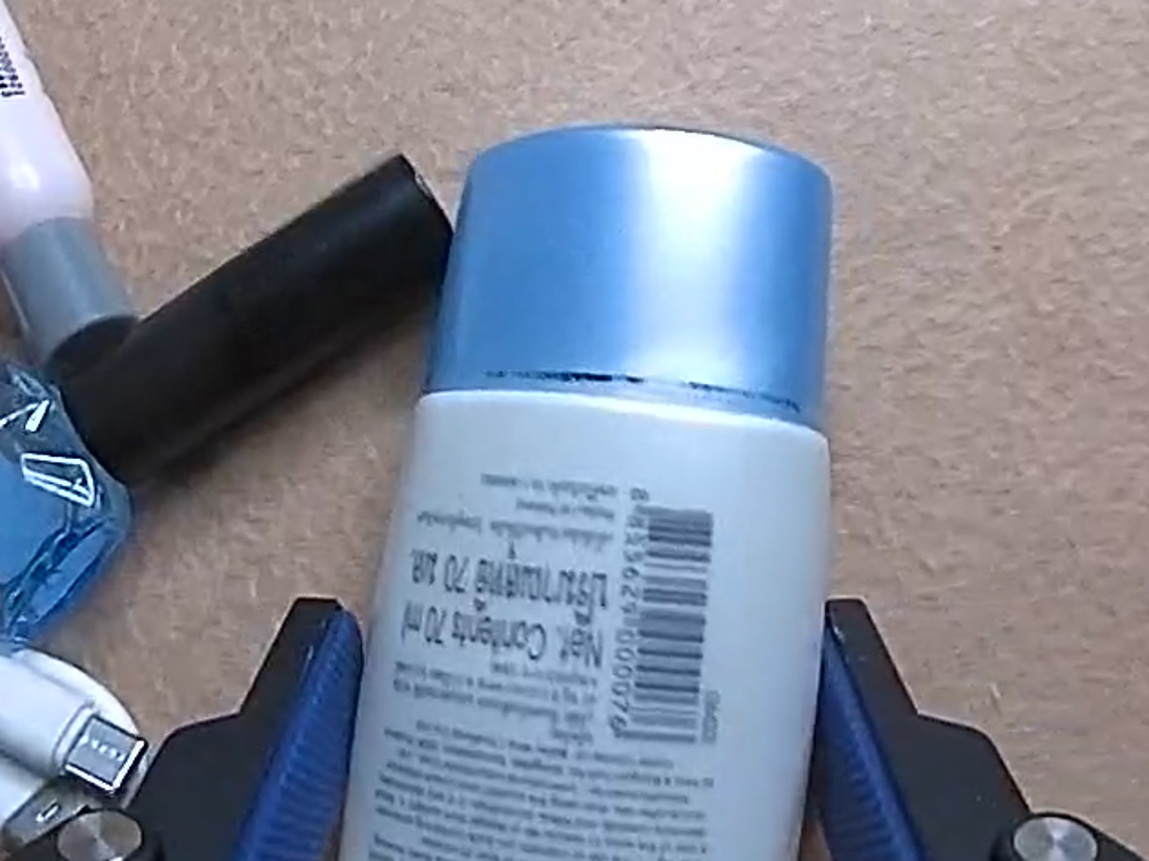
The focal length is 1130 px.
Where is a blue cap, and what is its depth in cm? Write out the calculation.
Pixel: (614, 261)
Opposite edges: (451, 250), (828, 286)
Apparent size = √((828 - 451)² + (286 - 250)²) = 379 px
Physical size ≈ 3.9 cm
Distance = focal length × physical size / apparent size = 1130 × 3.9 / 379 = 11.6 cm
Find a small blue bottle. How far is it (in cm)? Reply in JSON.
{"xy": [6, 516], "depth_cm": 12.6}
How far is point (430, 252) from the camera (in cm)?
13.3
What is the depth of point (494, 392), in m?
0.107
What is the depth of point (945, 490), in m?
0.131
